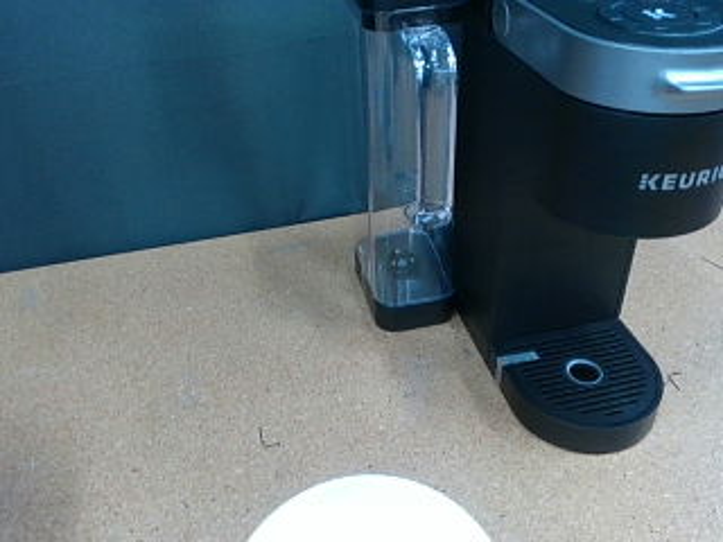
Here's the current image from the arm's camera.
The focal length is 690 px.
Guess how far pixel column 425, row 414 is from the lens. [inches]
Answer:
21.9 inches.
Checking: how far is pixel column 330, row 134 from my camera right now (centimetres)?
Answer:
75.8 centimetres.
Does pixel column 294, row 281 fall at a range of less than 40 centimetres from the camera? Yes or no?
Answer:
No.
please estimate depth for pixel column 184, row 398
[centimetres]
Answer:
57.9 centimetres.
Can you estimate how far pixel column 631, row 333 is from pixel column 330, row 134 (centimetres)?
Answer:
37.4 centimetres.
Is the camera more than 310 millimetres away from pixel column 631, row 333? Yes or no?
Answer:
Yes.
